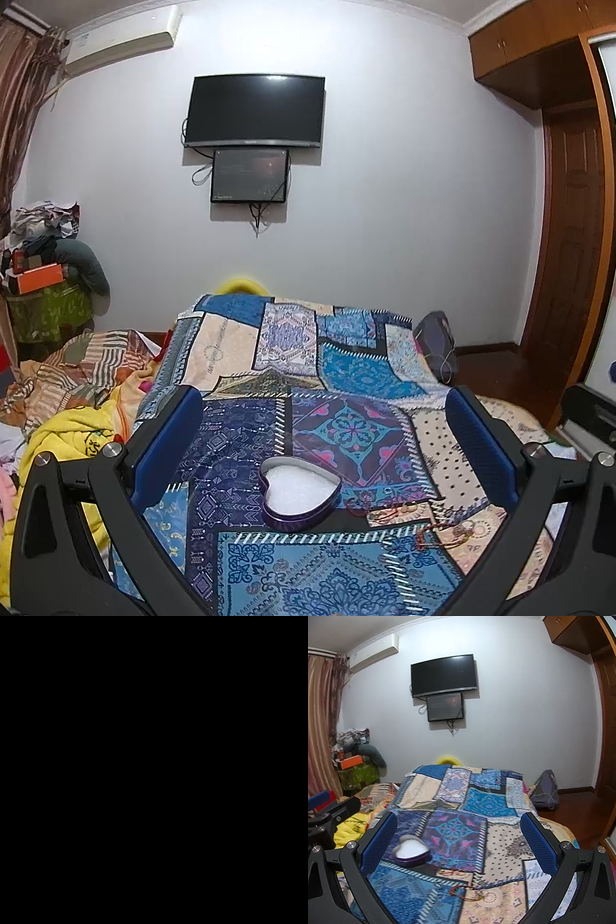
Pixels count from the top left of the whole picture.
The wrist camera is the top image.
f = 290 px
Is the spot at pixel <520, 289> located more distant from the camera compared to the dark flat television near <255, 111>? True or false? True.
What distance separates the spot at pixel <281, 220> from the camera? Approximately 155.0 centimetres.
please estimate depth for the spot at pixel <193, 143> Approximately 129.4 centimetres.
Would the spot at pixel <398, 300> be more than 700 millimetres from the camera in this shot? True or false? True.
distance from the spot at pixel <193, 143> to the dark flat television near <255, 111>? Approximately 36.9 centimetres.
